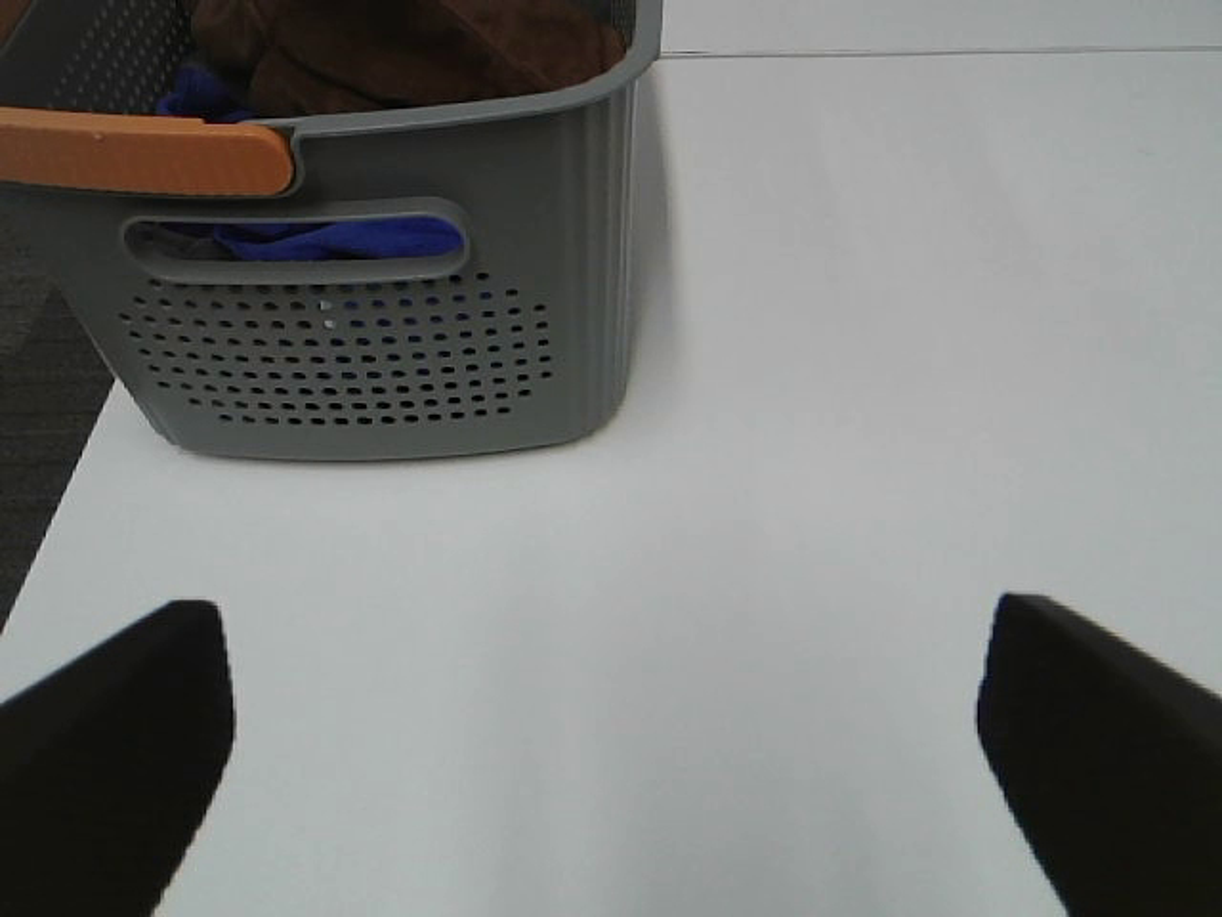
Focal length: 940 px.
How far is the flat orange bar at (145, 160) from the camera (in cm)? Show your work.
Real size ~ 2.6 cm
Edges: (144, 194), (148, 116)
Size in pixels = sqrt((148 - 144)**2 + (194 - 116)**2) = 78 px
Depth = focal length * real size / size in pixels = 940 * 2.6 / 78 = 31.3 cm
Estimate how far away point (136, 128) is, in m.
0.291
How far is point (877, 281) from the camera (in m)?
0.528
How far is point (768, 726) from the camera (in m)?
0.362
